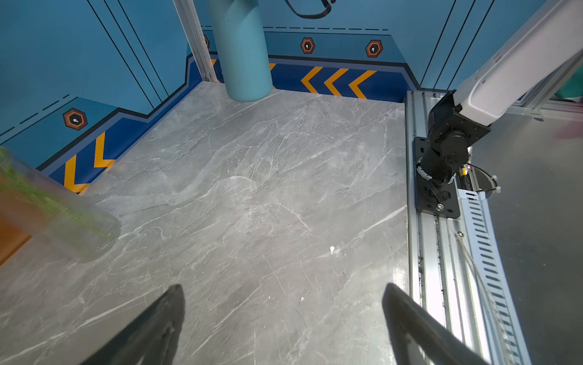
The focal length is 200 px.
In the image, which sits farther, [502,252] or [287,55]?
[287,55]

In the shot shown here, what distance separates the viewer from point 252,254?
1.196 ft

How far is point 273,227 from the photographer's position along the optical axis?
39.1 centimetres

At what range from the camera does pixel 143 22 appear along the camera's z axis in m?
0.581

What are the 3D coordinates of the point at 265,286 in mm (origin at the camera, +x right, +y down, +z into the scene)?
(-30, 164, 332)

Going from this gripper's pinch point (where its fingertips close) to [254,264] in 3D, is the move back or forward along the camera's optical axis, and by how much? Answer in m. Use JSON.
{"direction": "forward", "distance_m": 0.259}

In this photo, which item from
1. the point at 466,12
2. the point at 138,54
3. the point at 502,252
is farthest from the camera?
the point at 138,54

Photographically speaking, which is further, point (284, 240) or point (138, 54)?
point (138, 54)

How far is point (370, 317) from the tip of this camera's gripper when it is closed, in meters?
0.274

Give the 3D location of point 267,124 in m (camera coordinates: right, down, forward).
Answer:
(-0.049, -0.146, 0.588)

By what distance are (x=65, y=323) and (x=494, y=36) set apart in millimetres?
1013

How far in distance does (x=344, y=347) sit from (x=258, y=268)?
0.161m

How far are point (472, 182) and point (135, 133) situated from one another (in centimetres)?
87.1

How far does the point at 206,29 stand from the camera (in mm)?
717

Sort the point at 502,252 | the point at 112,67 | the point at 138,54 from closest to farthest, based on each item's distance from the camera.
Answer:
the point at 502,252, the point at 112,67, the point at 138,54

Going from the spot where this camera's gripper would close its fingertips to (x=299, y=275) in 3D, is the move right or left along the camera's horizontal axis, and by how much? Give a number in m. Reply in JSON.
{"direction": "right", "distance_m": 0.025}

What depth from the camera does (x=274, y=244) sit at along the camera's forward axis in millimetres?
373

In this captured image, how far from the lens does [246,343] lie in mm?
289

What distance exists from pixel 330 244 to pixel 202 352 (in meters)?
0.243

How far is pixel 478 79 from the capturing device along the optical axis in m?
0.292

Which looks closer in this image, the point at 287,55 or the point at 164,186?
the point at 164,186

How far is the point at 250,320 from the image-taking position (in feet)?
1.001

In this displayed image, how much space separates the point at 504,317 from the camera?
284 millimetres

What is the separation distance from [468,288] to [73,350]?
594 mm

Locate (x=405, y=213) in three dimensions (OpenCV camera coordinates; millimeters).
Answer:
(231, 62, 389)

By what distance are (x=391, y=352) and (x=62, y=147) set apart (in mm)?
738

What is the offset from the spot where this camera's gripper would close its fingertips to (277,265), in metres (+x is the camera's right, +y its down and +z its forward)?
(-0.010, 0.088, 0.255)
